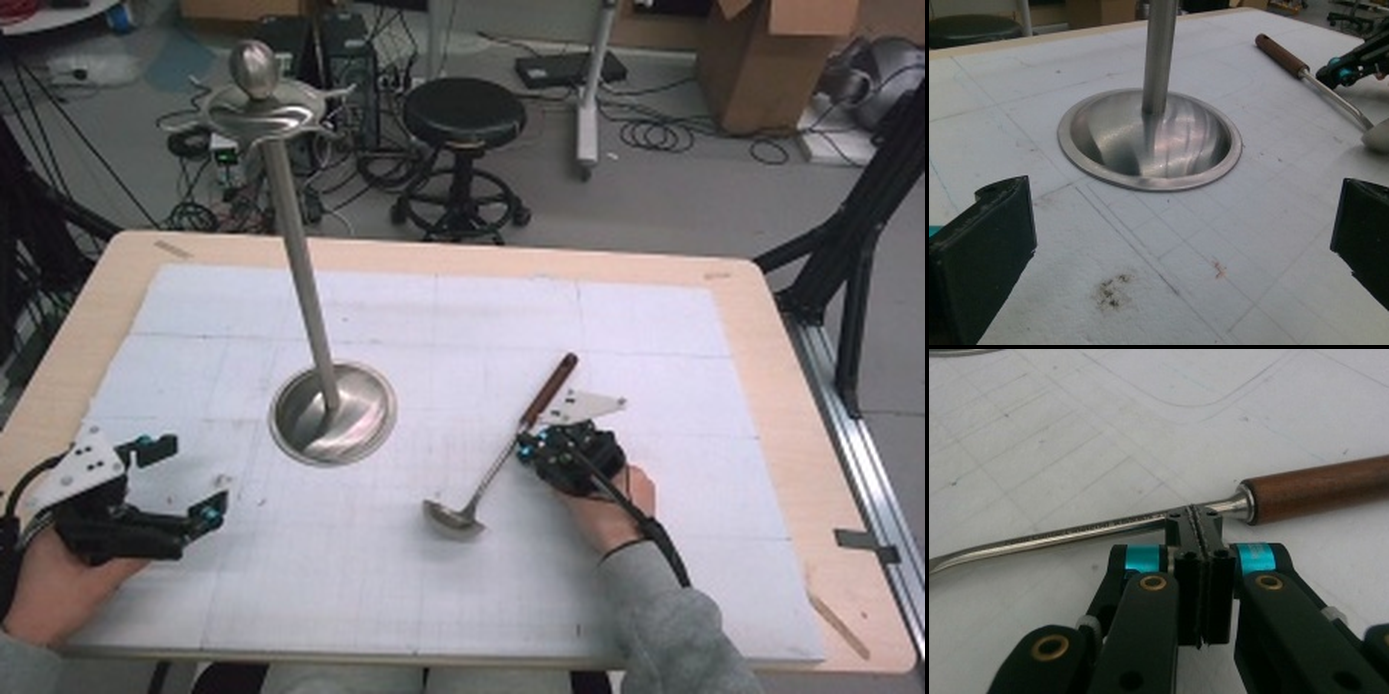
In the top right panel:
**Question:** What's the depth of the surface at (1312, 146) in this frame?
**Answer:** approx. 0.275 meters

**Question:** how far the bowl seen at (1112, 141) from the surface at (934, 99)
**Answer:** approx. 0.170 meters

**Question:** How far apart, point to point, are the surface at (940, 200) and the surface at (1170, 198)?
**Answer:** approx. 0.137 meters

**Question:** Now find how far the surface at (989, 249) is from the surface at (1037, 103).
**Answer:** approx. 0.242 meters

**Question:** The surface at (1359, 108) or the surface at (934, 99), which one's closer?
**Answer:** the surface at (934, 99)

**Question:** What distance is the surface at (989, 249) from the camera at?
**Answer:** approx. 0.067 meters

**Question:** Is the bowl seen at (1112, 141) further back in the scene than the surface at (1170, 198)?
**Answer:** yep

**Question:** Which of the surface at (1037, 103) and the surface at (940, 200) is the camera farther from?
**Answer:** the surface at (1037, 103)

